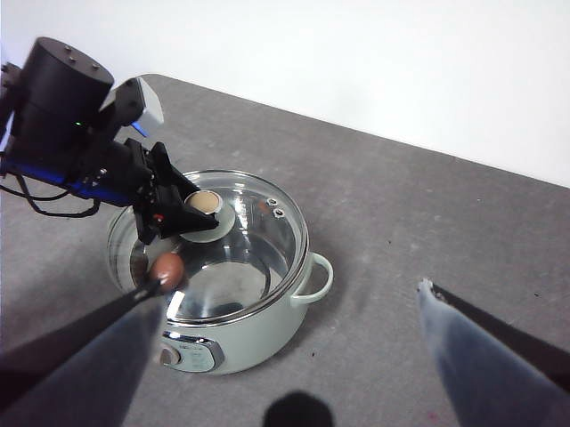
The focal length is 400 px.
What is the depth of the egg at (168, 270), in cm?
53.8
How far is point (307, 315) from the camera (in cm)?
57.8
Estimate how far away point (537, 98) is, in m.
0.695
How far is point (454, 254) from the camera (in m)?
0.654
